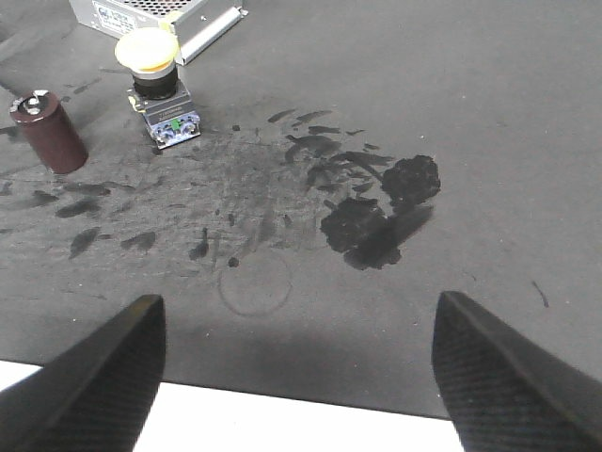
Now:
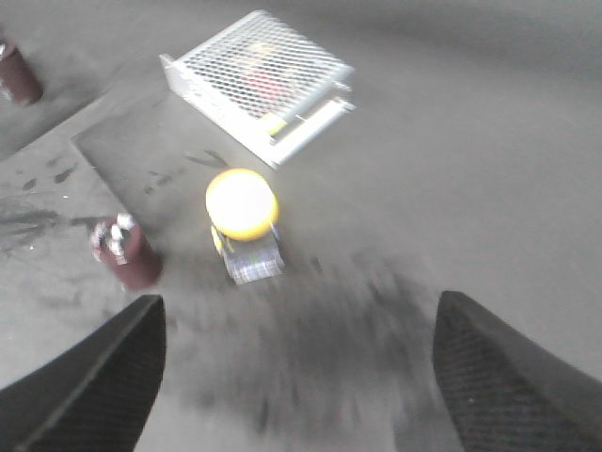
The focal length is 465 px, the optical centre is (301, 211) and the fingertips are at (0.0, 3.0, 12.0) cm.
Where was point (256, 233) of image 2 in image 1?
[163, 66]
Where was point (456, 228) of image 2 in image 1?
[355, 83]
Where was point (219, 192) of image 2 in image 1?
[128, 44]
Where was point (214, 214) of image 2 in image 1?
[126, 60]
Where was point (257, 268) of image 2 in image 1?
[178, 134]
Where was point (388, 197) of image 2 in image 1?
[293, 70]
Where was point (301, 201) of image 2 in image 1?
[214, 86]
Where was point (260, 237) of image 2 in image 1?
[171, 80]
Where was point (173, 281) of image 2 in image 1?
[100, 160]
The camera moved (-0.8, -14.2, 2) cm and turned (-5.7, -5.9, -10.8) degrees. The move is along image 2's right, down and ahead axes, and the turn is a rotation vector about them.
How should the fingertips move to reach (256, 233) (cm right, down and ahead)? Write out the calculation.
Match in image 1: (163, 66)
Lens distortion: small
Without the rotation = (163, 66) rotated by (5.7, 5.9, 10.8) degrees = (243, -2)
Shift in y = -2 - 233 = -235 px
Pixels from centre = -2 - 211 = -213 px
Depth = (focal length * move down - pixels from centre * move ahead) / shift = (465 * (-14.2) - (-213) * 2) / (-235) = (-6603 - (-426)) / (-235) = -6177 / (-235) = 26.3 cm
Right of the camera = (x - centre x) * depth / focal length = (256 - 301) * 26.3 / 465 = -2.5 cm
Down from the camera = (y - centre y) * depth / focal length = (233 - 211) * 26.3 / 465 = 1.2 cm
Offset = (right, down, depth) - fingertips = (-2.5, 1.2, 26.3) - (0.0, 3.0, 12.0) = (-2.5, -1.8, 14.3) cm
Between the fingers? no
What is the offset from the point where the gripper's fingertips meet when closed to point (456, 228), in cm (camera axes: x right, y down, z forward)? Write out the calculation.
Match in image 1: (355, 83)
Lens distortion: small
Without the rotation = (355, 83) rotated by (5.7, 5.9, 10.8) degrees = (436, 47)
Shift in y = 47 - 228 = -181 px
Pixels from centre = 47 - 211 = -164 px
Depth = (focal length * move down - pixels from centre * move ahead) / shift = (465 * (-14.2) - (-164) * 2) / (-181) = (-6603 - (-328)) / (-181) = -6275 / (-181) = 34.7 cm
Right of the camera = (x - centre x) * depth / focal length = (456 - 301) * 34.7 / 465 = 11.6 cm
Down from the camera = (y - centre y) * depth / focal length = (228 - 211) * 34.7 / 465 = 1.3 cm
Offset = (right, down, depth) - fingertips = (11.6, 1.3, 34.7) - (0.0, 3.0, 12.0) = (11.6, -1.7, 22.7) cm
Between the fingers? no
